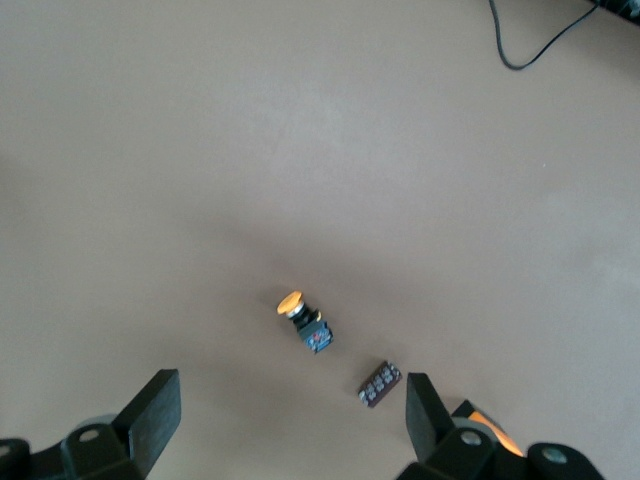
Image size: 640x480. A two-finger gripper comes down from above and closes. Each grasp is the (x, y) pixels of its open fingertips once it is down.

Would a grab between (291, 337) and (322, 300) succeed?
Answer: Yes

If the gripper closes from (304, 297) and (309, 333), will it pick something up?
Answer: No

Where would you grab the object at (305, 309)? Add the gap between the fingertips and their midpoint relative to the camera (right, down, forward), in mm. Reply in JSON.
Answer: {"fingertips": [[291, 330], [325, 305]], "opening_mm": 58, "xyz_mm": [-19, 104, 526]}

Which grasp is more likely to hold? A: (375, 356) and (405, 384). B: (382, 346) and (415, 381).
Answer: A

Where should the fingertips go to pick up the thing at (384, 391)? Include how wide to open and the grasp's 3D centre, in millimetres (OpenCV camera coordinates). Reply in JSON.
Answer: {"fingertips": [[364, 362], [394, 400]], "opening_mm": 73, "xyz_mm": [80, 196, 540]}

